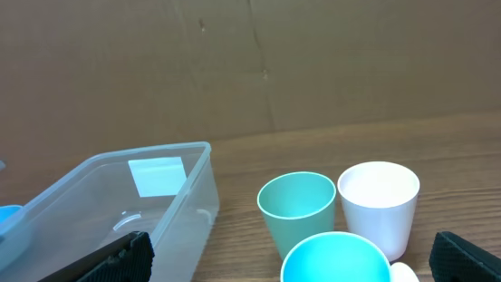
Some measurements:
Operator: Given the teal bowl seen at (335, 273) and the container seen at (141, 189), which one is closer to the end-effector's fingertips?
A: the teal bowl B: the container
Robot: A
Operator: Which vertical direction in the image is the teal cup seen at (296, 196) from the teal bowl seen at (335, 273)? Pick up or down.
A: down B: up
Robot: B
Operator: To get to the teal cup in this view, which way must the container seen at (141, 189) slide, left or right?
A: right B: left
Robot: A
